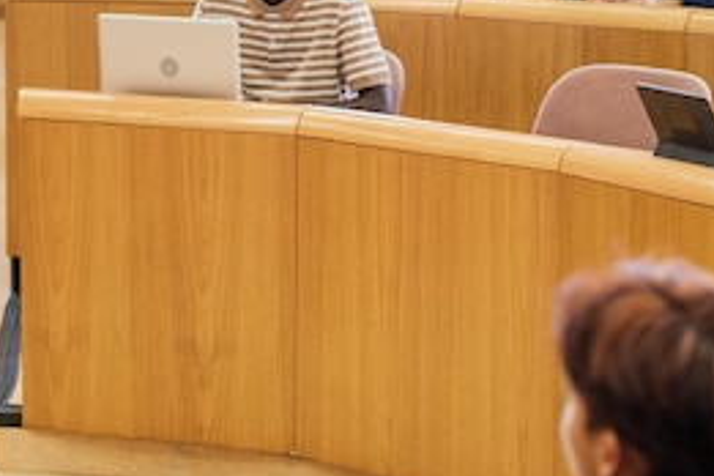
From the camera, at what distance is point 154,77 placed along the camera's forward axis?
514cm

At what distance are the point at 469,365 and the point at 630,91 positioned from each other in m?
0.80

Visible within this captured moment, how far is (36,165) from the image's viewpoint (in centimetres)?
512

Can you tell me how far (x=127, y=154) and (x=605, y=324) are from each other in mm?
3258

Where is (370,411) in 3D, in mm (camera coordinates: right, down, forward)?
(28, 350, 4872)

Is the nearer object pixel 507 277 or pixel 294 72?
pixel 507 277

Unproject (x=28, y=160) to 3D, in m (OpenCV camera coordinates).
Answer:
(-0.69, -0.17, 5.13)

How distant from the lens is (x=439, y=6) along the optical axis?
20.4 feet

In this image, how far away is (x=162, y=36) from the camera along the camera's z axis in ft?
16.9

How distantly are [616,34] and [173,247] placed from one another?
148cm

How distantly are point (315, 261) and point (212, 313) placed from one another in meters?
0.28

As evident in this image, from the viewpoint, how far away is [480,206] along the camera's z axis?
459 cm

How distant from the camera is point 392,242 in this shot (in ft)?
15.6

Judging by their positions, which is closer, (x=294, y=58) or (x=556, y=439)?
(x=556, y=439)

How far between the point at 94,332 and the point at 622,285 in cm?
336

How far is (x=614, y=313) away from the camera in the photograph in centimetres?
186

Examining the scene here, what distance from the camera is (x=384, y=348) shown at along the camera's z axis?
190 inches

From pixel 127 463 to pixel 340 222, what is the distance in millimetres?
777

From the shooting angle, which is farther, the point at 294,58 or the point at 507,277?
the point at 294,58

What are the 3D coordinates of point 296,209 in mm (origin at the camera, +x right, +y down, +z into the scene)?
(-122, -59, 4916)

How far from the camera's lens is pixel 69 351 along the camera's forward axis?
518cm
